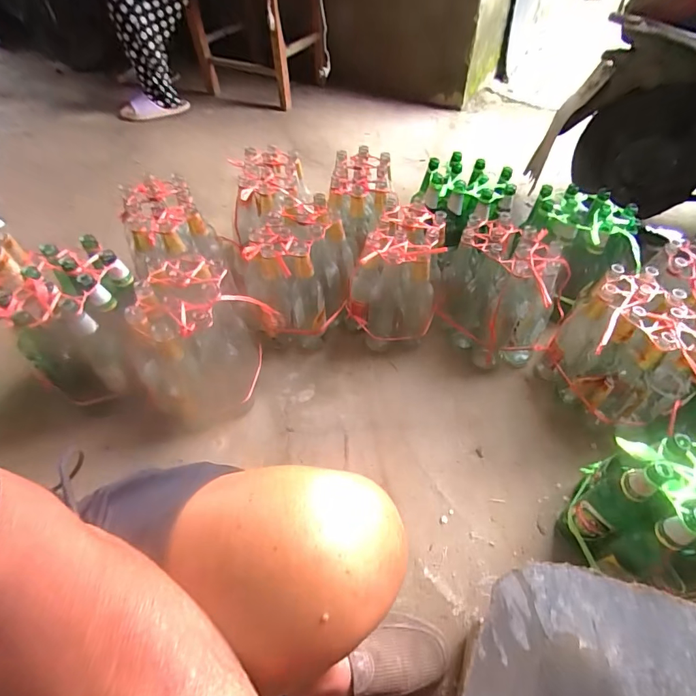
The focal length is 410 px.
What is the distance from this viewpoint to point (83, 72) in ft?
7.39

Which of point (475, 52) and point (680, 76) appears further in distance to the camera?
point (475, 52)

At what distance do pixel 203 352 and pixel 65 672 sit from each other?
0.67 metres

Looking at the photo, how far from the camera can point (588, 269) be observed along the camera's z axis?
0.94 m

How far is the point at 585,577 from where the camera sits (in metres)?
0.44

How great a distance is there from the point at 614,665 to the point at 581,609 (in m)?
0.06

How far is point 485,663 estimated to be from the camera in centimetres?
40.2

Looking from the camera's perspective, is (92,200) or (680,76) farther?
(92,200)

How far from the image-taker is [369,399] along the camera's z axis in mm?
898

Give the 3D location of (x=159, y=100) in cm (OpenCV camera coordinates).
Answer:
(-80.7, -107.9, 192.3)

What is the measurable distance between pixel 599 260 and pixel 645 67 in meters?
0.55

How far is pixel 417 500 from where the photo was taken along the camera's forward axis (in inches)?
29.29

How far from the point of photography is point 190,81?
201.5 cm

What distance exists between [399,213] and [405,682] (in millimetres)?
873

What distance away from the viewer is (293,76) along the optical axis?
201.4cm

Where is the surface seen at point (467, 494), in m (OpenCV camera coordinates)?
(0.233, 0.281, 0.752)

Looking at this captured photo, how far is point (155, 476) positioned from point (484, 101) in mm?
2230

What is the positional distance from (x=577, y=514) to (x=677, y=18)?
115.4 cm

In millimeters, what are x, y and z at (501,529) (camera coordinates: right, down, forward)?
(282, 331, 708)

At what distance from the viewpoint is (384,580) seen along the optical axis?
23.5 centimetres

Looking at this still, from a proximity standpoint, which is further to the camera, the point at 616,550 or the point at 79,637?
the point at 616,550

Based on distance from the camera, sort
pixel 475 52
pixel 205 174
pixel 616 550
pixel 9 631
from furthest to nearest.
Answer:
pixel 475 52 → pixel 205 174 → pixel 616 550 → pixel 9 631

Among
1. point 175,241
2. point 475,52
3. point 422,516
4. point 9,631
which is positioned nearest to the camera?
point 9,631
